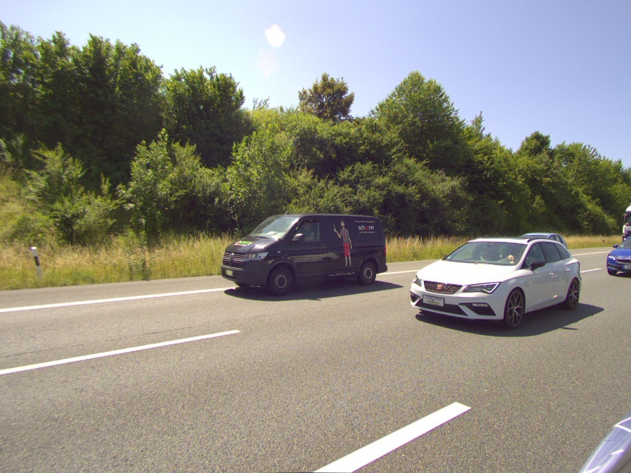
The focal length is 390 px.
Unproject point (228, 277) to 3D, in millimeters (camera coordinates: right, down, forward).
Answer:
(-2104, 940, 9418)

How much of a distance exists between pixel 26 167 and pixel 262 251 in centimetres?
1580

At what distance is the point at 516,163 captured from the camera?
1725 inches

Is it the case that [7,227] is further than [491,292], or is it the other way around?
[7,227]

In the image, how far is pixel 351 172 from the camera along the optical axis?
26605mm

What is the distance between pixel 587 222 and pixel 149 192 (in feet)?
172

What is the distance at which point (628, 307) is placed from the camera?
803 centimetres

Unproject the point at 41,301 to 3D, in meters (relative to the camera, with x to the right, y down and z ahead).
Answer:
(-5.62, 1.28, 8.01)

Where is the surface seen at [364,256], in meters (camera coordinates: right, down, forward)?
(1.37, 0.54, 10.86)

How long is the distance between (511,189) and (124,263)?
33.4 meters

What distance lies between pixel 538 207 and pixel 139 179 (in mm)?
44336

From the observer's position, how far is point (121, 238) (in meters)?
15.8

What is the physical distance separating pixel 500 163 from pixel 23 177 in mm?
35726

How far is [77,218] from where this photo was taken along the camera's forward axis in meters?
14.8

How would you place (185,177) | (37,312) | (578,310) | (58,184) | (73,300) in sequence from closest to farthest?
(37,312) → (578,310) → (73,300) → (58,184) → (185,177)

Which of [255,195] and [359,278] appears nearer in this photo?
[359,278]

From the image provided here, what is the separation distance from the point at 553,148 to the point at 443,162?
29862 mm

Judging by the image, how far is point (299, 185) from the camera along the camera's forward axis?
23.0 m

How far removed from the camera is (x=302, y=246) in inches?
371

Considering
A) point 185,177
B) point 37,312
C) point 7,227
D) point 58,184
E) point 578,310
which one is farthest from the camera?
point 185,177

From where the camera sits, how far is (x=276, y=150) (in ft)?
63.2

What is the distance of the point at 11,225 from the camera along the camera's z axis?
1322 centimetres

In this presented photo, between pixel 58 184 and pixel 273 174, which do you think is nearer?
pixel 58 184
